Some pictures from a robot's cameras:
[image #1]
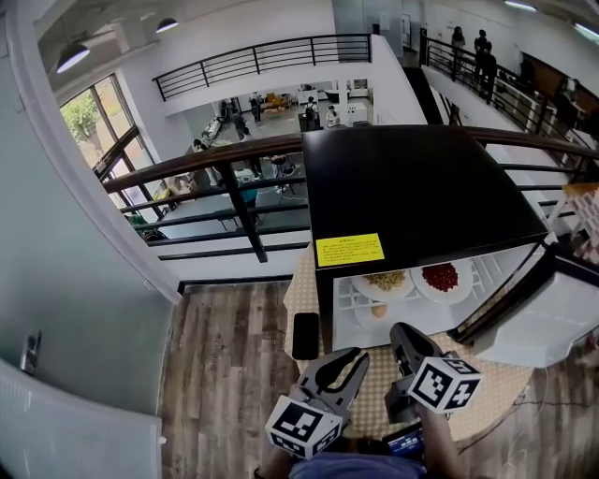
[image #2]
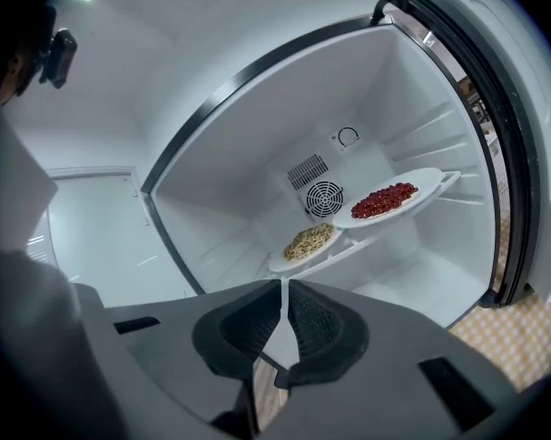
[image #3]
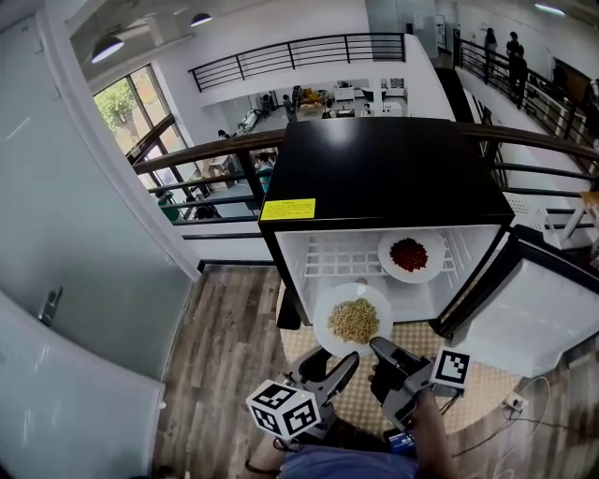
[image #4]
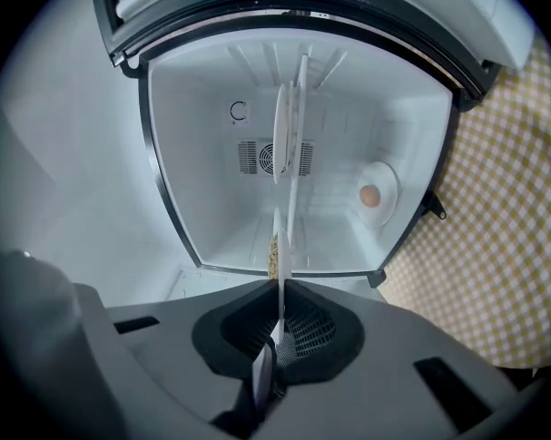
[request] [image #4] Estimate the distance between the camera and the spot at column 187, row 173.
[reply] 214 millimetres
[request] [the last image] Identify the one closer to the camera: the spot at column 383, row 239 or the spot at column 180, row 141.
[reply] The spot at column 180, row 141
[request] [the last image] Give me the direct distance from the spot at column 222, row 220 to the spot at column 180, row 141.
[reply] 220 millimetres
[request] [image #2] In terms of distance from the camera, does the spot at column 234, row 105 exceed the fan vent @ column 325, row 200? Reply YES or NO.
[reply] NO
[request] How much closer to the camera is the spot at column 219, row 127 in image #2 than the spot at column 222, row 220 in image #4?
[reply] 238 millimetres
